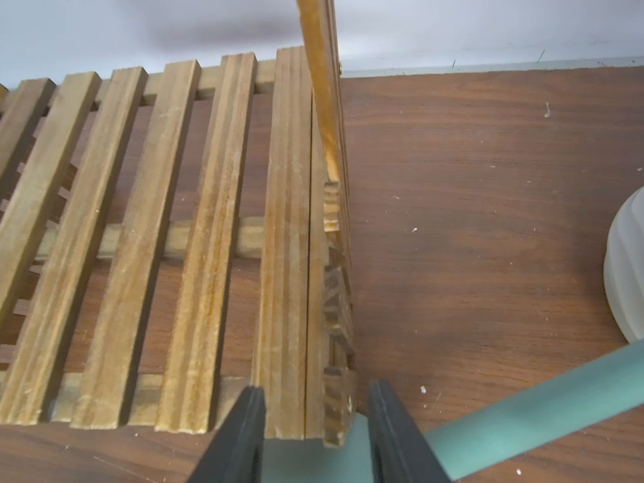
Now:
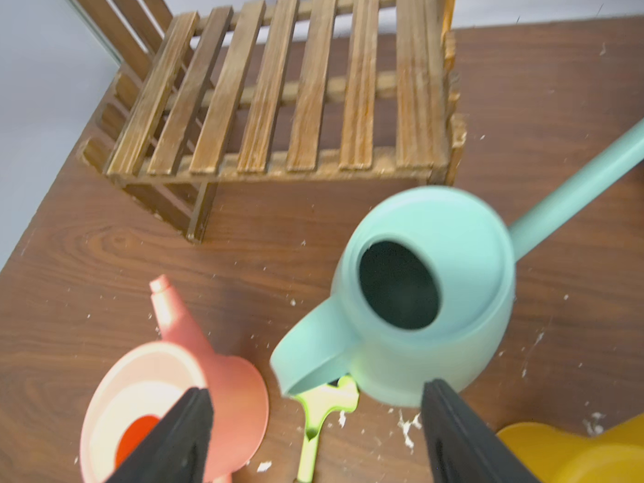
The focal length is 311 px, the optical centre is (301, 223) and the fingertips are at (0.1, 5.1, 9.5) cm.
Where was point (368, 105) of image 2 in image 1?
[215, 295]
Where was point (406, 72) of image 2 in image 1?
[277, 230]
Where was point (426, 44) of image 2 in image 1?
[310, 178]
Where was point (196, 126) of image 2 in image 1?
out of view
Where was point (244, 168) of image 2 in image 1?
[5, 419]
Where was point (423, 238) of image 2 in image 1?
out of view
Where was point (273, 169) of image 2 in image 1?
[61, 412]
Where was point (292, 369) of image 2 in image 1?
out of view
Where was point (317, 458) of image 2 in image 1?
out of view
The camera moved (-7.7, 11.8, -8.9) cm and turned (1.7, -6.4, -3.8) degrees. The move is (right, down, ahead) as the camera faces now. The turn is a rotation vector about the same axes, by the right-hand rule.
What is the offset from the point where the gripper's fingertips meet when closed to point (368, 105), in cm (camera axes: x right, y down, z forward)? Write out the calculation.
Match in image 1: (215, 295)
Lens distortion: small
With the camera's turn undone = (215, 295) rotated by (-1.7, 6.4, 3.8) degrees = (246, 298)
Disparity in y = 298 - 105 = 193 px
Pixels from centre = 298 - 223 = 75 px
Depth = (focal length × move down - pixels from centre × move ahead) / disparity = (311 × 11.8 - 75 × (-8.9)) / 193 = (3669.8 - (-667.5)) / 193 = 4337.3 / 193 = 22.5 cm
Right of the camera ≈ 4.8 cm
Down from the camera ≈ -8.0 cm
From the fingertips = (right, down, depth) - fingertips = (4.8, -8.0, 22.5) - (0.1, 5.1, 9.5) = (4.7, -13.1, 13.0) cm
Between the fingers? no
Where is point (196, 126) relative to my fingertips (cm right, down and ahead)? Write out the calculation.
Match in image 1: out of view, so can't triangulate
Depth by eye ≈ 29.5 cm
Right of the camera ≈ -10.1 cm
Down from the camera ≈ -8.7 cm
From the fingertips = (right, down, depth) - fingertips = (-10.1, -8.7, 29.5) - (0.1, 5.1, 9.5) = (-10.2, -13.8, 20.0) cm
Between the fingers? no
